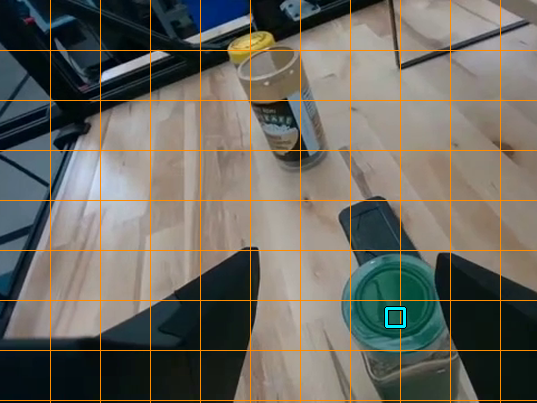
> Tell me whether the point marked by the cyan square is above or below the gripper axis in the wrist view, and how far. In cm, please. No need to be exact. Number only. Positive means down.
4
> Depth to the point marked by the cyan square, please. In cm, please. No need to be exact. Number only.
15
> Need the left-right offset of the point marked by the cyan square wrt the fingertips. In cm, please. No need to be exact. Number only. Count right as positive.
2
